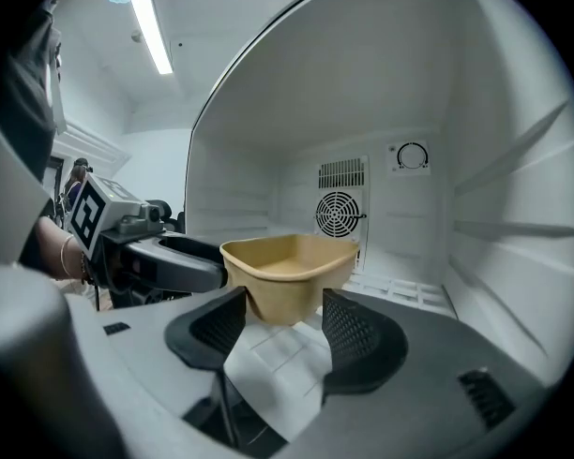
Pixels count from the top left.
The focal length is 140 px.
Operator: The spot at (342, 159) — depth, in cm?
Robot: about 23 centimeters
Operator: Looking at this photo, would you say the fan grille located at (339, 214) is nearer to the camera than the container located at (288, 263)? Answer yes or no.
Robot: no
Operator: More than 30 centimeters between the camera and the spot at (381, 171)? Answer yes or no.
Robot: no
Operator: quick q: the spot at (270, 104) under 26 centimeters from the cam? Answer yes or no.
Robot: yes
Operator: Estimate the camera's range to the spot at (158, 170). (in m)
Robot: about 1.80 meters
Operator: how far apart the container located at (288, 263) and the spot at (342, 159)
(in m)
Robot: about 0.21 meters
